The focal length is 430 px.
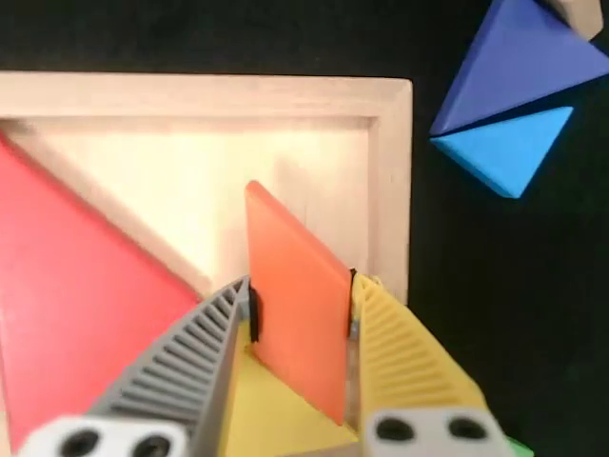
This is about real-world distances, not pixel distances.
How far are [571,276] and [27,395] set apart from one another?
0.179 metres

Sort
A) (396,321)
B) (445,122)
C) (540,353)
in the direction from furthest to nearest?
(540,353)
(445,122)
(396,321)

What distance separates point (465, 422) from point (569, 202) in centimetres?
10.6

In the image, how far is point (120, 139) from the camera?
0.119 metres

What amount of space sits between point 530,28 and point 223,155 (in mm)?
100

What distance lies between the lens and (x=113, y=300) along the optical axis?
122 mm

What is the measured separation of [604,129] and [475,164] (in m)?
0.053

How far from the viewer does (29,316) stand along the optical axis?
0.118 metres

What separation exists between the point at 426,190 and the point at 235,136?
63 mm

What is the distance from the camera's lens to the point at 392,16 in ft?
0.421

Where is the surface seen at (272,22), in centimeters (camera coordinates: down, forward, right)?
(-5.6, 12.2, -0.6)

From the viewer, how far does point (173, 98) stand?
118mm

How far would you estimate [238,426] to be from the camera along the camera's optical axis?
0.138m

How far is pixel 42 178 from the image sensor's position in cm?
11.3

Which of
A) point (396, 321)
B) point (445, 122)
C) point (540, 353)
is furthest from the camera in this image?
point (540, 353)

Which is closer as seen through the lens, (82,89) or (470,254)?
(82,89)

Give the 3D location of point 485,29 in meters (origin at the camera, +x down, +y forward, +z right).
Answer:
(-0.059, 0.131, 0.058)

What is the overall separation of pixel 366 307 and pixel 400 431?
0.129ft

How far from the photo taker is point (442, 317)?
0.486 feet

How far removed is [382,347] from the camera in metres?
0.099

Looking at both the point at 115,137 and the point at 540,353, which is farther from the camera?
the point at 540,353

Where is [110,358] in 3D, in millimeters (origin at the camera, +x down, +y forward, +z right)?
(39, 124, -53)
